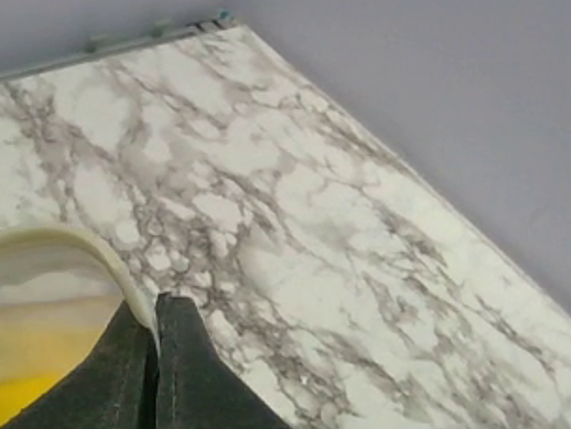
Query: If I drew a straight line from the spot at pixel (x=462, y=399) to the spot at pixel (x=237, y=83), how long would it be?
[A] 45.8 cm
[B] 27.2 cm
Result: A
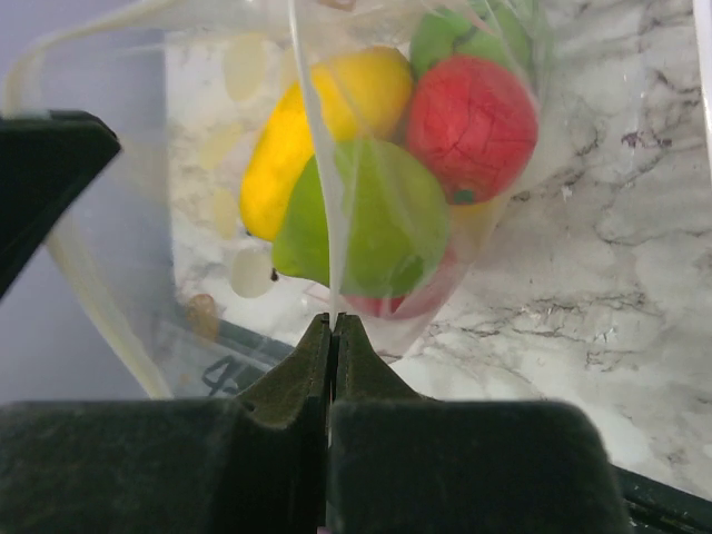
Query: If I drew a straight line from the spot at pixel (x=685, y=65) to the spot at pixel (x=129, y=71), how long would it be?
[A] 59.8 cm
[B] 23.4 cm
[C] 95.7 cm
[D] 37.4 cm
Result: A
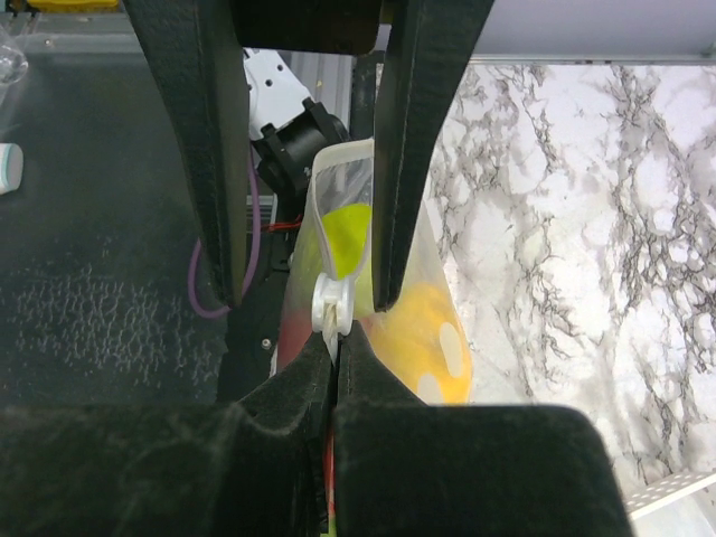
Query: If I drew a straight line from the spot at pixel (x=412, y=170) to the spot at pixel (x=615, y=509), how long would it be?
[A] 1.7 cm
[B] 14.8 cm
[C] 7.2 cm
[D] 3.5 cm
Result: C
